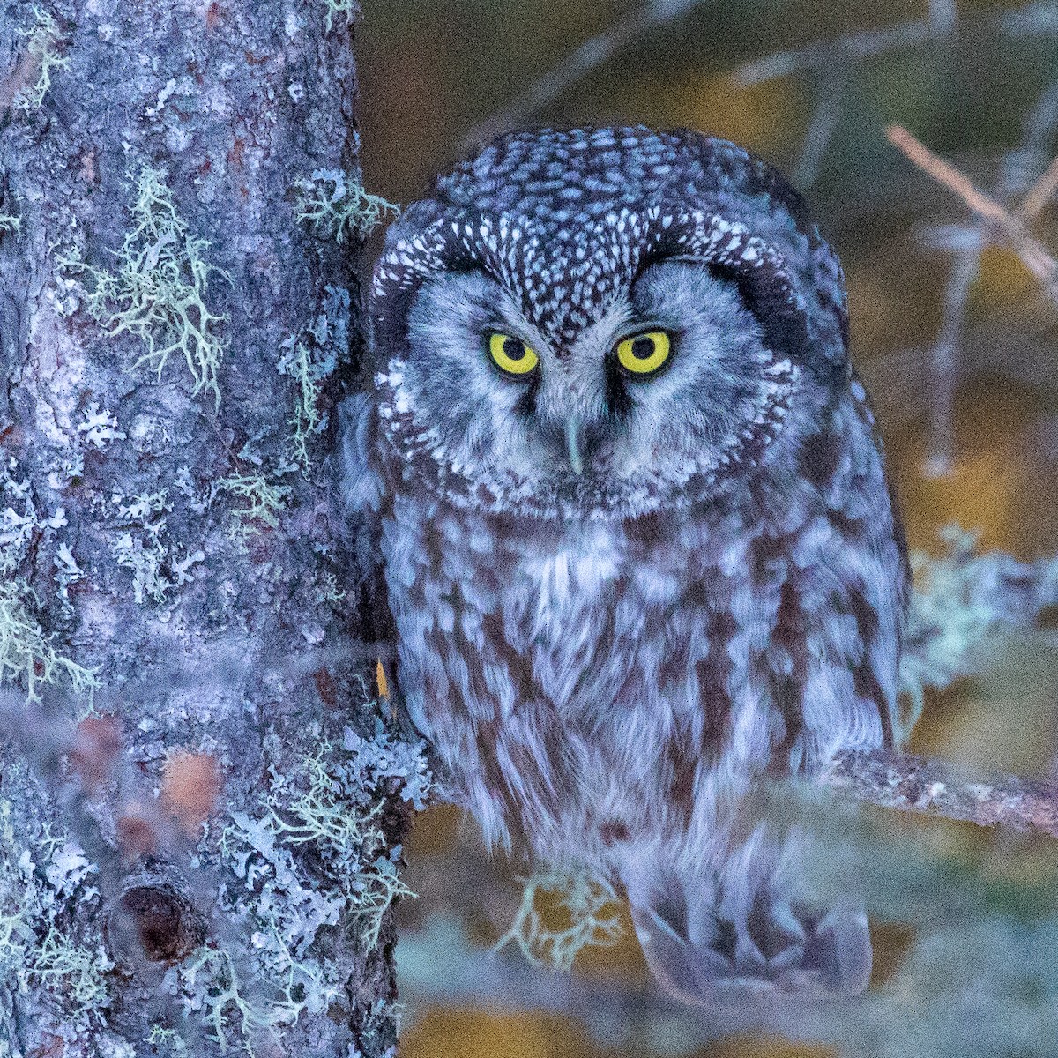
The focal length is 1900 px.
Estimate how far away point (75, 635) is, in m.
0.440
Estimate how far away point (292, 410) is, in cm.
45.6
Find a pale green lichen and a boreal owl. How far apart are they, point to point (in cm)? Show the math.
Pale green lichen: pixel (160, 286), depth: about 43.4 cm
Boreal owl: pixel (634, 527), depth: about 47.4 cm
Gap in the image plane: about 12.3 cm
Depth gap = 47.4 - 43.4 = 4.0 cm
Total distance = sqrt(gap in the image plane^2 + depth gap^2) = sqrt(12.3^2 + 4.0^2) = 12.9 cm
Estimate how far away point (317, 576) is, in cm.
46.1
